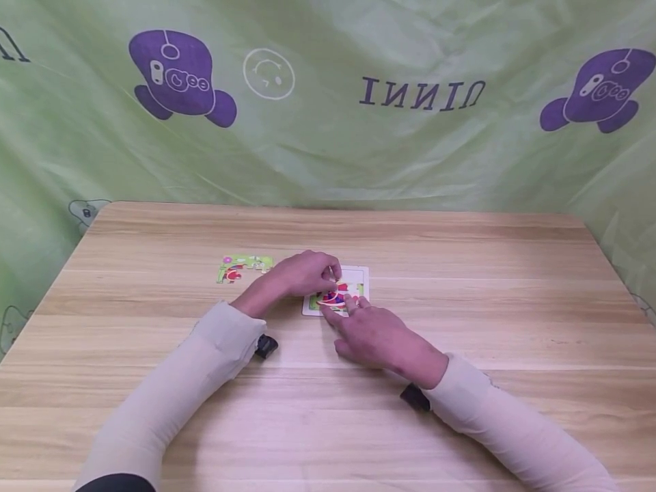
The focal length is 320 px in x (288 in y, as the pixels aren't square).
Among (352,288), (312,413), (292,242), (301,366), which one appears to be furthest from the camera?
(292,242)

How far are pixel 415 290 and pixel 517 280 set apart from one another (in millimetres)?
195

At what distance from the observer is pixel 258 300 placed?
414 mm

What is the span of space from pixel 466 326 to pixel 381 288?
0.151 m

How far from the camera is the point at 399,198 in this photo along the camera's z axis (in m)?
0.644

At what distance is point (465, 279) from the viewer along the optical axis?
0.570m

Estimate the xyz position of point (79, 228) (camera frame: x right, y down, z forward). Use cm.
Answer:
(-51.7, -4.1, 67.1)

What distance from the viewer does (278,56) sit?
42.4 cm

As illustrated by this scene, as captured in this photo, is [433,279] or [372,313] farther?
[433,279]

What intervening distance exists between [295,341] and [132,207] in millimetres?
454

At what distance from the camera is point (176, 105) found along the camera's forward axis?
462 millimetres

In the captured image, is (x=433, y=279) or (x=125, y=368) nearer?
(x=125, y=368)

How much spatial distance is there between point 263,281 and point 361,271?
0.645 ft

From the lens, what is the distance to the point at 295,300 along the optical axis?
53.5 centimetres

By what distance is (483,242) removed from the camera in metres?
0.626

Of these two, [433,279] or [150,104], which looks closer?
[150,104]

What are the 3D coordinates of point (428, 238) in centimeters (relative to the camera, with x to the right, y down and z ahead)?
(20.3, -1.6, 63.3)

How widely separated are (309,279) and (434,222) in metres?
0.339

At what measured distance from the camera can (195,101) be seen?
1.495ft

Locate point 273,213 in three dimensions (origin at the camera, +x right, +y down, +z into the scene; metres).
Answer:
(-0.112, -0.074, 0.658)

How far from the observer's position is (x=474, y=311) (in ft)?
1.731

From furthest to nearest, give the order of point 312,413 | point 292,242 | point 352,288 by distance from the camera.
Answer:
1. point 292,242
2. point 352,288
3. point 312,413

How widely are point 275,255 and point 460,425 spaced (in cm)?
39.5
